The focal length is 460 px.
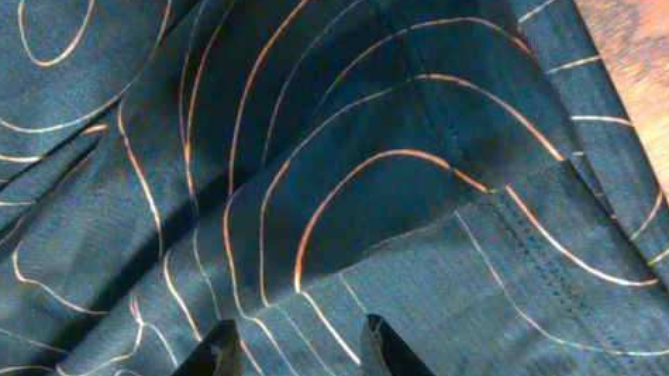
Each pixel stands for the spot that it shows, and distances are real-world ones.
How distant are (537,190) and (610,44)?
0.03 meters

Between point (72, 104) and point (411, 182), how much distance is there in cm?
8.4

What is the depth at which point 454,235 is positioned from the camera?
4.54 inches

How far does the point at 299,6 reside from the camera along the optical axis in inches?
3.79

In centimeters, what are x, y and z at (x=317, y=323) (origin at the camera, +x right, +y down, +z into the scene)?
(-0.5, 3.8, 12.8)

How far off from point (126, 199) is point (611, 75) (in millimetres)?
115

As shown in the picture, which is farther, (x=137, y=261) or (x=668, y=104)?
(x=137, y=261)

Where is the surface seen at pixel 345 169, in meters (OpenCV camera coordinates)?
(0.002, -0.004, 0.103)

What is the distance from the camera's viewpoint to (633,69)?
0.325 feet

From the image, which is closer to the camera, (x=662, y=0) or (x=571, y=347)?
(x=662, y=0)

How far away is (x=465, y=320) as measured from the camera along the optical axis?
0.12m

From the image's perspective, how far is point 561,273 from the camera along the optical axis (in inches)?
4.59

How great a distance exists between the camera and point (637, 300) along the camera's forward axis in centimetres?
11.7

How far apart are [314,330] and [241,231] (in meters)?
0.04

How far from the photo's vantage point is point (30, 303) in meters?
0.13

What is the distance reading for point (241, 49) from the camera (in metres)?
0.10

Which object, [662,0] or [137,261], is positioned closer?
[662,0]

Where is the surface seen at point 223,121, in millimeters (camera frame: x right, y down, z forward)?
(-26, -16, 106)

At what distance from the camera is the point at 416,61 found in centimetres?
9.4

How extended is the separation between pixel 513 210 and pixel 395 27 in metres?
0.05
